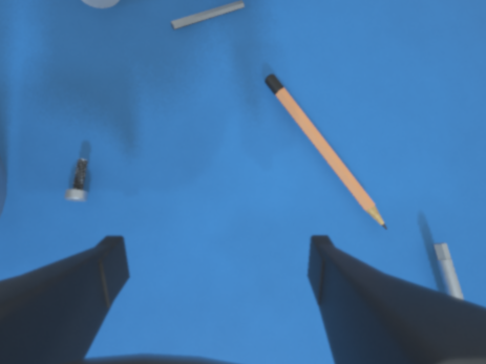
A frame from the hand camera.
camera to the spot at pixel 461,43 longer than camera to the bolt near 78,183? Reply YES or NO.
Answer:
YES
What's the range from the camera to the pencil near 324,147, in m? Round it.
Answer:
approximately 0.16 m
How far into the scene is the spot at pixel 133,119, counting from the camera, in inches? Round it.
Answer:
approximately 6 in
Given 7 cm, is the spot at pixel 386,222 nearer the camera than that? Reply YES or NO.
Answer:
NO
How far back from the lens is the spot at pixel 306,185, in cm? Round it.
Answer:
approximately 16 cm
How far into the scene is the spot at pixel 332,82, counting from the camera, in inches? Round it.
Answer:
approximately 7 in
